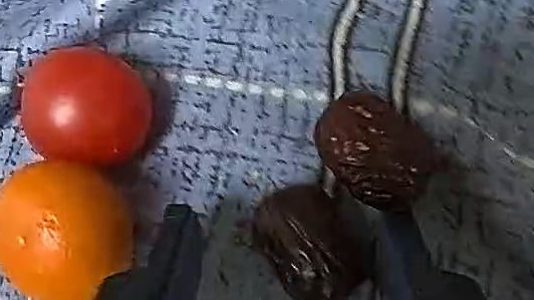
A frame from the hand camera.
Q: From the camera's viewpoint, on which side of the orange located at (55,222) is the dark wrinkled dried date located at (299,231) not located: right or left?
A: Left.
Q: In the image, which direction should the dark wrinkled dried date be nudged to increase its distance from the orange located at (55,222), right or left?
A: Right.
